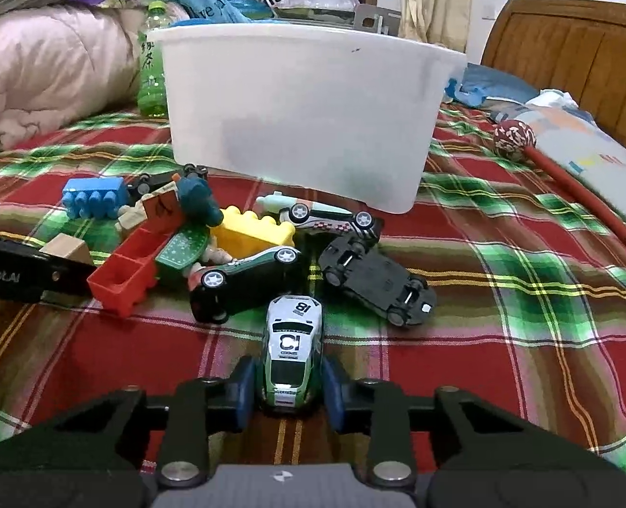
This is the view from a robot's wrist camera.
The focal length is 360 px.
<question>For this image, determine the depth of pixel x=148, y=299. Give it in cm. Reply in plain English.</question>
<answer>Pixel x=148, y=299 is at a depth of 18.7 centimetres.</answer>
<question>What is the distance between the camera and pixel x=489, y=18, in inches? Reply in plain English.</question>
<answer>From the lens, pixel x=489, y=18 is about 60.3 inches away.</answer>
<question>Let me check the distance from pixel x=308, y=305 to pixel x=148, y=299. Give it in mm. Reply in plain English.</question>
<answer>A straight line from pixel x=308, y=305 to pixel x=148, y=299 would be 92 millimetres long.</answer>
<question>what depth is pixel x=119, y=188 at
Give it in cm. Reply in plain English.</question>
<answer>Pixel x=119, y=188 lies at roughly 23.2 centimetres from the camera.</answer>
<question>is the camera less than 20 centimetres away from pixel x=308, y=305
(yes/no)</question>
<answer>Yes</answer>
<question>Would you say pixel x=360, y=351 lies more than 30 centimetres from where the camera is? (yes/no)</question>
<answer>No</answer>
